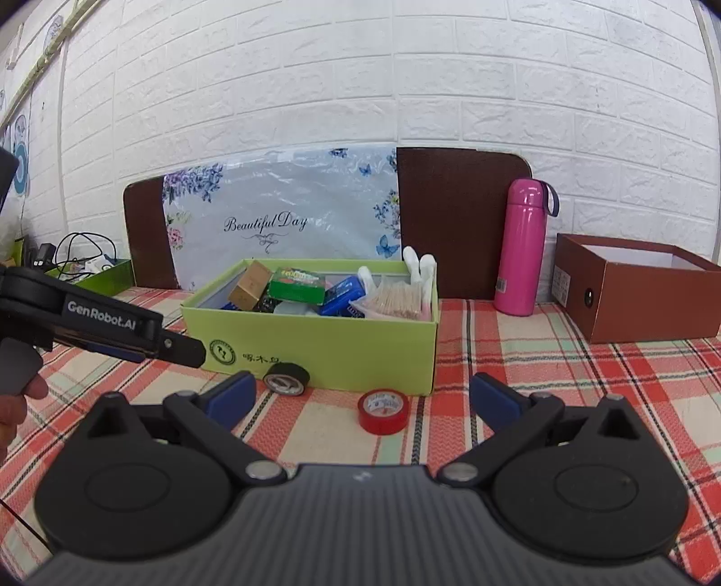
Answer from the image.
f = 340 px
Input: Hey, can you tell me whether the red tape roll is closer to the camera or farther from it than the pink bottle?
[a] farther
[b] closer
Output: [b]
Input: I need the pink bottle at the green-rimmed box at pixel column 344, row 353. Do I move it left or right in the picture?
[a] right
[b] left
Output: [b]
Input: I need the image direction: is the red tape roll up or down from the brown box at pixel column 622, row 290 in this shot?
[a] up
[b] down
Output: [b]
Input: What should the robot do to move the brown box at pixel column 622, row 290 to where the green-rimmed box at pixel column 344, row 353 is? Give the distances along the camera's left/right, up/down and forward/back.
[a] left by 34 cm, up by 6 cm, back by 0 cm
[b] right by 34 cm, up by 6 cm, back by 0 cm
[c] right by 34 cm, down by 6 cm, back by 0 cm
[d] left by 34 cm, down by 6 cm, back by 0 cm
Output: [d]
Input: Considering only the vertical axis of the image, is the pink bottle down or up from the red tape roll?
[a] down
[b] up
Output: [b]
